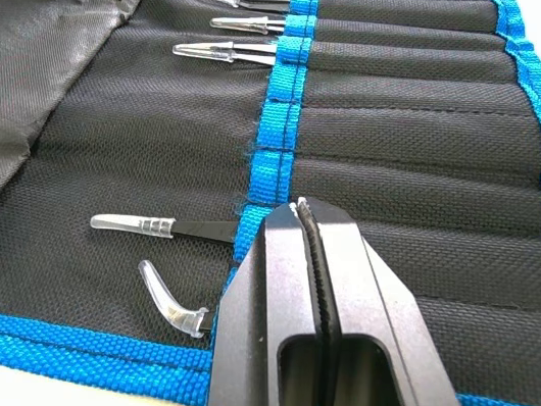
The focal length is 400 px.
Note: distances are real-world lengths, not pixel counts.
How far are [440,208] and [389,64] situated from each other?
0.223ft

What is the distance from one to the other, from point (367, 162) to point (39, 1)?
0.162 meters

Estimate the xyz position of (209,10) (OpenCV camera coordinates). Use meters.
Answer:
(-0.029, -0.091, 0.183)

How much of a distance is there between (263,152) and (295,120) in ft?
0.056

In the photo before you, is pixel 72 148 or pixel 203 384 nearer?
pixel 203 384

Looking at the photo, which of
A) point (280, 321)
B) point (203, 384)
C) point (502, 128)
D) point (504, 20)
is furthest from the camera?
point (504, 20)

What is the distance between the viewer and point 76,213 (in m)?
0.127

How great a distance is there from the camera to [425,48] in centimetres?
16.7

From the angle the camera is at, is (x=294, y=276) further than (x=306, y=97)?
No

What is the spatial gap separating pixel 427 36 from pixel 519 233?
0.312 feet

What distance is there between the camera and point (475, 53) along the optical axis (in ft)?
0.527

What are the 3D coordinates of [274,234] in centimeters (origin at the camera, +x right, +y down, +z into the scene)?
(0.1, 0.6, 7.6)

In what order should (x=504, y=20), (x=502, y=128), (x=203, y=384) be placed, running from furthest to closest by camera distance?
(x=504, y=20), (x=502, y=128), (x=203, y=384)

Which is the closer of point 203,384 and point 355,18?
point 203,384

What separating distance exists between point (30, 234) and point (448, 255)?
0.413 feet

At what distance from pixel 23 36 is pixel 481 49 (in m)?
0.192

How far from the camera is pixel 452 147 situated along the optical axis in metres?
0.129

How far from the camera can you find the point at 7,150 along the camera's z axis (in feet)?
0.440

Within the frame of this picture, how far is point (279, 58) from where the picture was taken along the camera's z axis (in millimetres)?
159

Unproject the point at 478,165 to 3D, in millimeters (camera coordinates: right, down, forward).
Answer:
(66, -12, 127)

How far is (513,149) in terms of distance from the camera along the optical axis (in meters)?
0.127

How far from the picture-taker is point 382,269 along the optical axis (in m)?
0.070

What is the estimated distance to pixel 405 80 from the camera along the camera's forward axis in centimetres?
15.2
